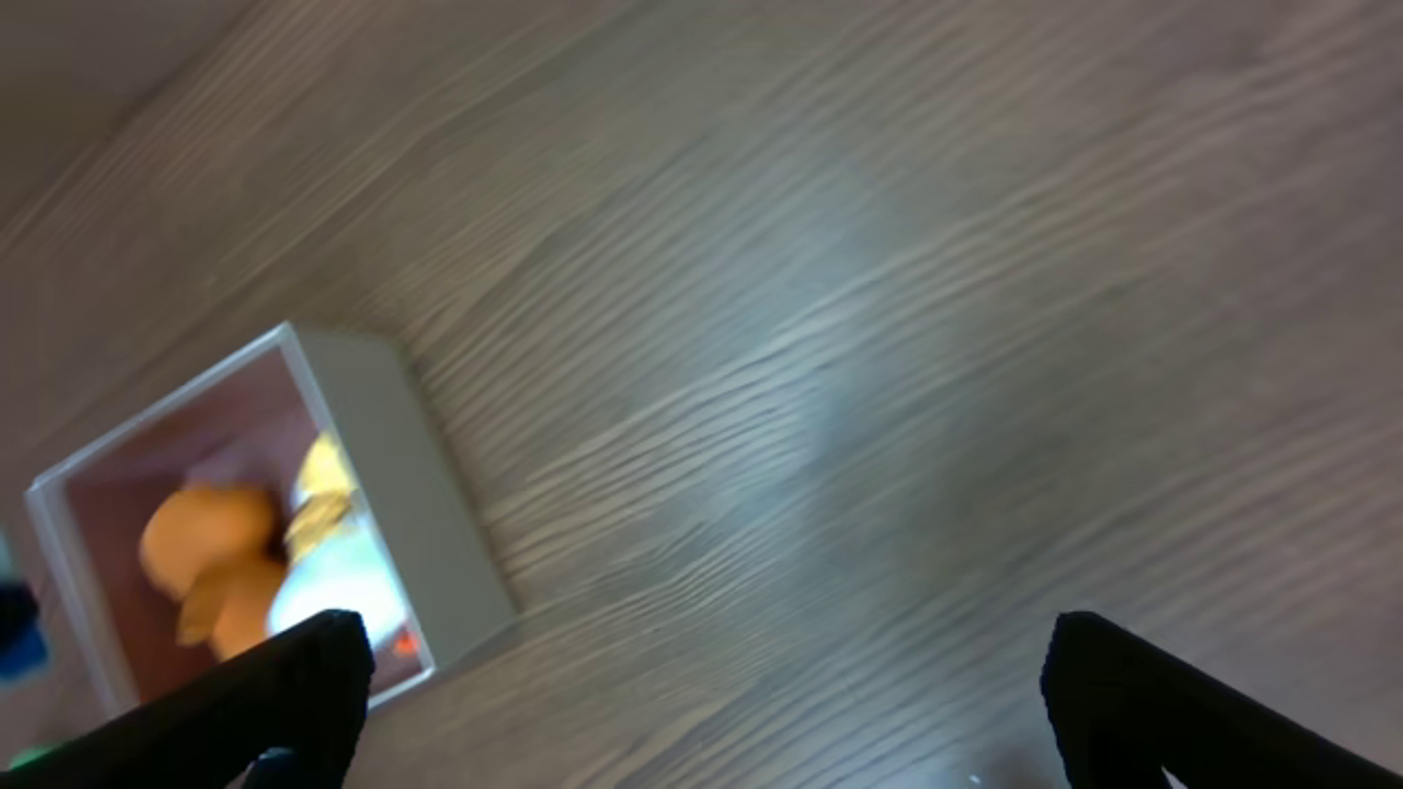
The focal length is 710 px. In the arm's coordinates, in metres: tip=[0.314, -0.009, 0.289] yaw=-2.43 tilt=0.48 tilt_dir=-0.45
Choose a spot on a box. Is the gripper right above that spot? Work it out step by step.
Box: pixel (314, 382)
Where the gripper would land: (808, 459)
Gap right in the image ≈ -0.243 m
Gap up in the image ≈ 0.040 m
Image right, in the arm's axes = (cos(yaw), sin(yaw)) = (cos(-2.43), sin(-2.43)) = (-0.757, -0.653)
Image up, in the arm's axes = (-sin(yaw), cos(yaw)) = (0.653, -0.757)
Move = gap right × image right + gap up × image up = -0.243 × (-0.757, -0.653) + 0.040 × (0.653, -0.757) = (0.210, 0.128) m
Goal = tip + move = (0.314, -0.009) + (0.210, 0.128) = (0.524, 0.119) m
Distance to move = √(0.210² + 0.128²) = 0.246 m
Lined up (within 0.02 m)? 0.246 ≥ 0.02, so no
